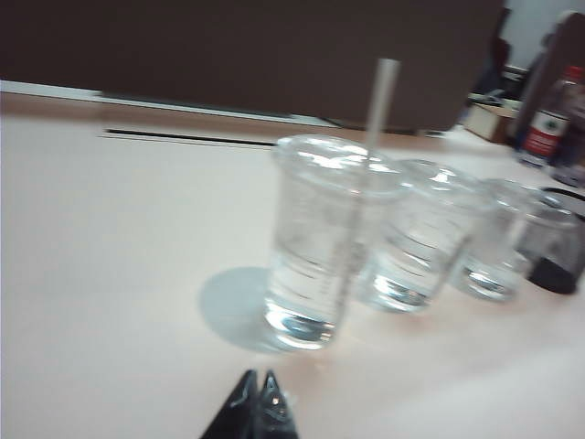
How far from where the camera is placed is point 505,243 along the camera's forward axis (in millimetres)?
421

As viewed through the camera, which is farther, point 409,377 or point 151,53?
point 151,53

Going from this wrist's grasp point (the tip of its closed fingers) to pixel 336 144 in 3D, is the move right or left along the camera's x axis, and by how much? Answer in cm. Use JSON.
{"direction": "right", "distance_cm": 3.6}

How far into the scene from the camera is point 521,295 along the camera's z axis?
47.1cm

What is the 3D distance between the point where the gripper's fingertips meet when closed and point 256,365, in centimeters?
21.8

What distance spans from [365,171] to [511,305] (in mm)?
284

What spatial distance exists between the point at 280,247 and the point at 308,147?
0.073 meters

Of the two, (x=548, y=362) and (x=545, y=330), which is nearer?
(x=548, y=362)

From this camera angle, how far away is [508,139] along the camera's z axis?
113.6 centimetres

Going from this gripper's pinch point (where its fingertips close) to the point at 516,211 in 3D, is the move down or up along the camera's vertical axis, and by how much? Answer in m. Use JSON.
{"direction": "up", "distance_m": 0.046}

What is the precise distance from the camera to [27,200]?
408mm

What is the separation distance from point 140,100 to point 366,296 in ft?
1.807

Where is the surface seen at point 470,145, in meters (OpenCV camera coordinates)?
(0.422, -0.186, 1.034)

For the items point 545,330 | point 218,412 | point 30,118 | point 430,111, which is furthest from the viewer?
point 430,111

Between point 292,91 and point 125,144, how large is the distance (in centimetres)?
35.8

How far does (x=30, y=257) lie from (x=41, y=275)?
0.087 ft

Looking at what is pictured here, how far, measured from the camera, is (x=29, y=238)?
1.186 ft

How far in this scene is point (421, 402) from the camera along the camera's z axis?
30.8 cm

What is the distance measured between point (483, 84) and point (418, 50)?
174.7 centimetres

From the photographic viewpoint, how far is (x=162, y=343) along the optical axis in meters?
0.299

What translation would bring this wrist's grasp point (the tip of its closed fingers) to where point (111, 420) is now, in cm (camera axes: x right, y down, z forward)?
(-10.0, 7.8, 14.8)

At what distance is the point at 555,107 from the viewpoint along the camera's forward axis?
94.0 cm

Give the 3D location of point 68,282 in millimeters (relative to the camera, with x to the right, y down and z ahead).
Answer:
(-182, 48, 328)

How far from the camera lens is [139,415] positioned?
0.249 m

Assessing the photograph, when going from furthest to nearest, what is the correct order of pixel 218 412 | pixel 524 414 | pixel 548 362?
pixel 548 362 → pixel 524 414 → pixel 218 412

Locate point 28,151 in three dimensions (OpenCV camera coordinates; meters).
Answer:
(-0.320, -0.082, 0.492)

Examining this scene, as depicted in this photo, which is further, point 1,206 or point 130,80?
point 130,80
